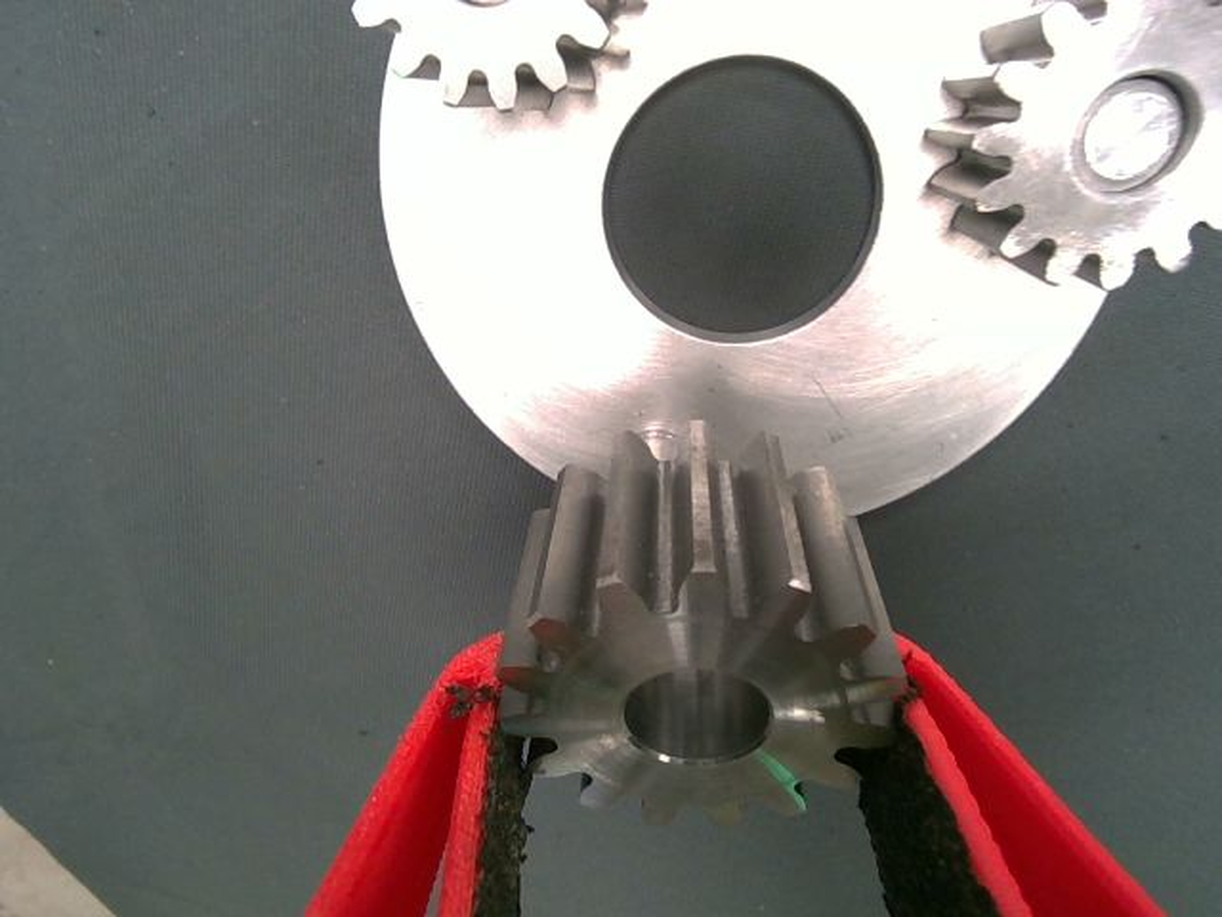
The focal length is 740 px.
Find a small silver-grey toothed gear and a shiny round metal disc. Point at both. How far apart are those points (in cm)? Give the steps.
Small silver-grey toothed gear: at (697, 650), depth ≈ 7.5 cm
Shiny round metal disc: at (888, 386), depth ≈ 14.7 cm
Offset in the image plane ≈ 5.9 cm
Depth offset = 14.7 − 7.5 = 7.2 cm
Distance = √(offset in the image plane² + depth offset²) = √(5.9² + 7.2²) = 9.3 cm
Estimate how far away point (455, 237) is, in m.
0.145
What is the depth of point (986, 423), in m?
0.148
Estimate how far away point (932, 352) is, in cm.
14.3
